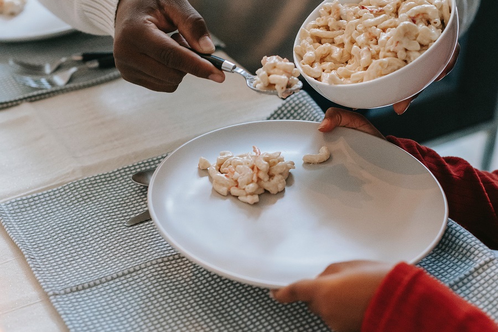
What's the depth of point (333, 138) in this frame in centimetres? Roughly 81.0 centimetres from the viewpoint.
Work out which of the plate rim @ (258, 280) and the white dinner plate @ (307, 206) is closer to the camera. Closer: the plate rim
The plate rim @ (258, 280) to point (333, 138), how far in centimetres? approx 24.1 centimetres
